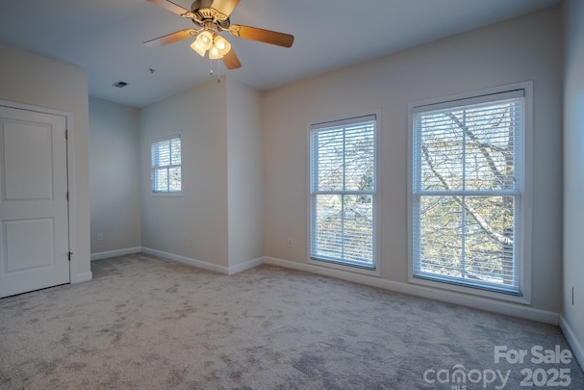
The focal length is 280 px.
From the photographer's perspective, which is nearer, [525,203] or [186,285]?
[525,203]

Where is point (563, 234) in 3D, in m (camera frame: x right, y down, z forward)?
(2.31, 0.34, 2.45)

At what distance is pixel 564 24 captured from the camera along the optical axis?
7.91 feet

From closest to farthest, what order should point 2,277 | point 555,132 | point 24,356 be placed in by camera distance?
point 24,356, point 555,132, point 2,277

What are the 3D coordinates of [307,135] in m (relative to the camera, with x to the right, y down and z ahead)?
(0.22, -0.86, 4.07)

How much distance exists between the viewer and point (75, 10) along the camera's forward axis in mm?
2445

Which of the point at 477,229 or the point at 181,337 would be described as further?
the point at 477,229

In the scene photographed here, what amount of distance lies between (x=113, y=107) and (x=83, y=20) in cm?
269

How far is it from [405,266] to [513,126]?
175 cm

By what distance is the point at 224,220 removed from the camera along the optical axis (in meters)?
4.03

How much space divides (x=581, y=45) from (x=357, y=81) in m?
2.04

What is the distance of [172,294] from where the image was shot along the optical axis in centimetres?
321

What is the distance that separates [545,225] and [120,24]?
4.33 meters

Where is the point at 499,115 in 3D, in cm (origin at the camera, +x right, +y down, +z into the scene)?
(199, -77, 276)

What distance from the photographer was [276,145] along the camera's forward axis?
442cm

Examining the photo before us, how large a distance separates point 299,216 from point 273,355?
7.66ft

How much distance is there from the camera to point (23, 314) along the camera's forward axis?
2.65 m

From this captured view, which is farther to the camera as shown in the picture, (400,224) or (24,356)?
(400,224)

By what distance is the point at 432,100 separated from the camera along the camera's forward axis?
3.08 meters

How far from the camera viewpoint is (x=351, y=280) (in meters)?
3.67

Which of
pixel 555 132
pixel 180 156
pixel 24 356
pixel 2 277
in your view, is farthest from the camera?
pixel 180 156

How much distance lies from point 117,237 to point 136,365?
381 centimetres

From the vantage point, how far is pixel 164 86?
428 centimetres
